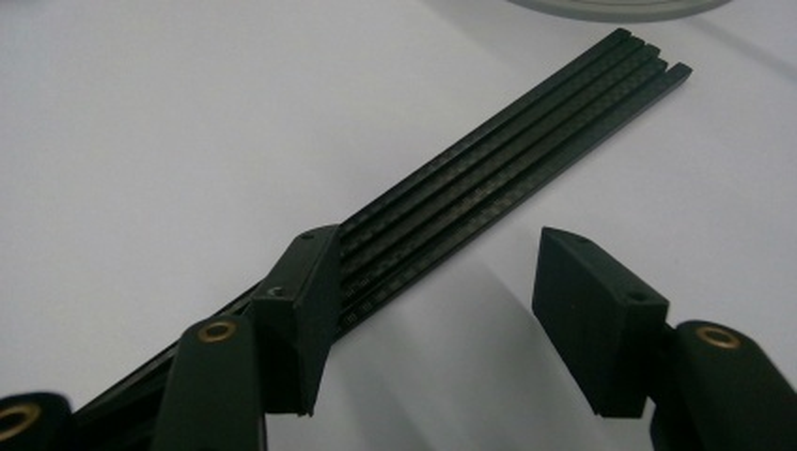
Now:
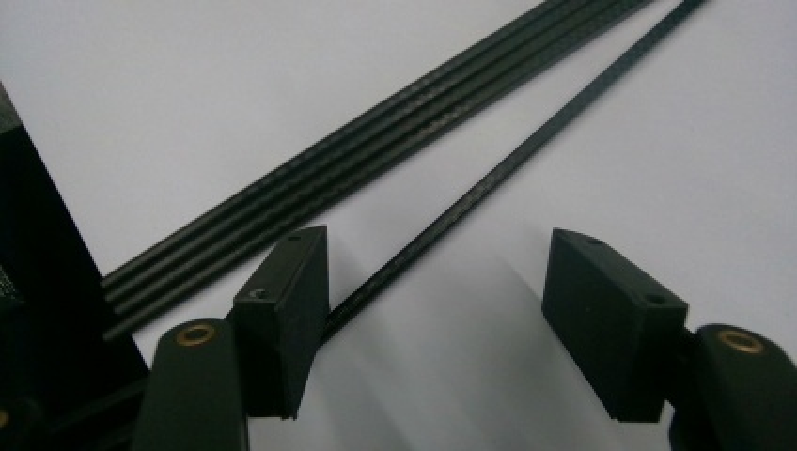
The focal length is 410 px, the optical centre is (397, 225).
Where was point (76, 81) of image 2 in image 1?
out of view
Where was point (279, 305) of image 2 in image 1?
on the gripper
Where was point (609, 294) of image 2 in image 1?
on the gripper
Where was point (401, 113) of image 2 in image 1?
[343, 254]
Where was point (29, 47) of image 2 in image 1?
out of view
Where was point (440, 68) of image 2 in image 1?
[391, 194]
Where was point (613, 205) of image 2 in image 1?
hidden
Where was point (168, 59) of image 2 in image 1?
[100, 185]
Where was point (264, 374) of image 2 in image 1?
on the gripper
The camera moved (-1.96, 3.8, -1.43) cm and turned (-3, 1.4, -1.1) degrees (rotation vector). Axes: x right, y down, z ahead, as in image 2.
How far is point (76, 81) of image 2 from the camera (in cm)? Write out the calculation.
Same point in image 1: out of view, so can't triangulate
Depth ~ 14.2 cm
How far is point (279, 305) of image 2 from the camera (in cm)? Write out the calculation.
Same point in image 1: it moves with the camera, so can't triangulate
Depth ~ 6.5 cm
